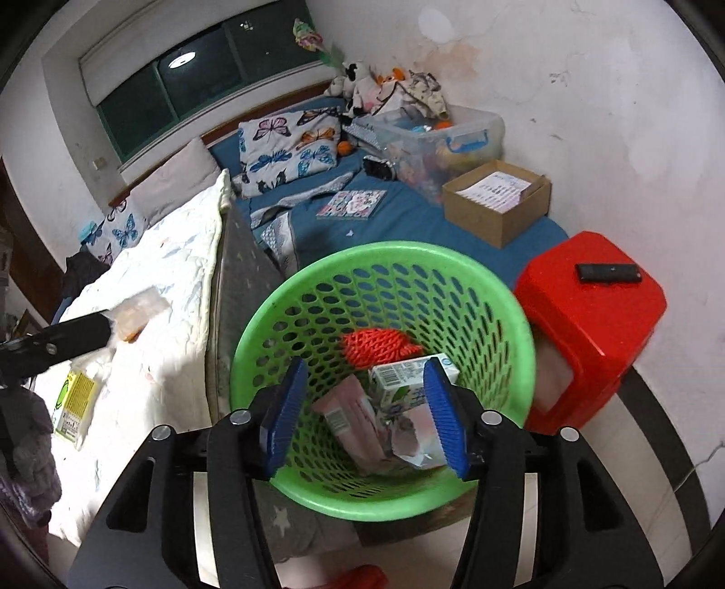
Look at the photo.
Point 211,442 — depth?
60 millimetres.
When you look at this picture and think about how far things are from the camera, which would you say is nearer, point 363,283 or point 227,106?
Point 363,283.
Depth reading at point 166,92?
1442 millimetres.
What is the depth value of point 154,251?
449 millimetres.
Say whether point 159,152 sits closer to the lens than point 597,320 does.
No.
